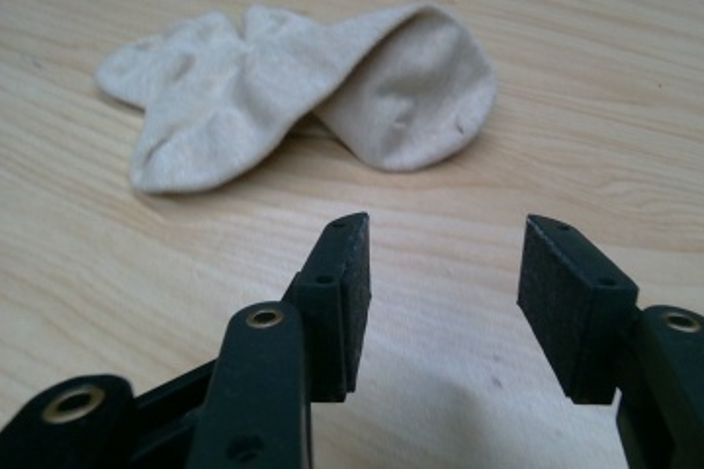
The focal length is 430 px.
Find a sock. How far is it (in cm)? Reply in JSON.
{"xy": [292, 92], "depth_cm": 16.0}
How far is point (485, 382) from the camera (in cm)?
13.2
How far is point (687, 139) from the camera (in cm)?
22.1
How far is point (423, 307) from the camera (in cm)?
14.6
